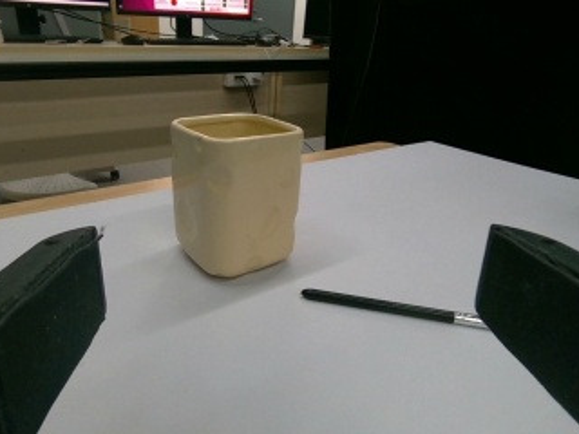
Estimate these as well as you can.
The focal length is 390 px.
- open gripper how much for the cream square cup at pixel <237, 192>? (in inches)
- About 3.8 inches.
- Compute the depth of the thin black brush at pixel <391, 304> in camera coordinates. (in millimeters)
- 269 millimeters or so.
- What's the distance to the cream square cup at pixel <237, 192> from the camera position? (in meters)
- Estimated at 0.265 meters.
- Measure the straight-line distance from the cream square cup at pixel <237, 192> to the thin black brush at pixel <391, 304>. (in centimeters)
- Roughly 13.1 centimeters in a straight line.
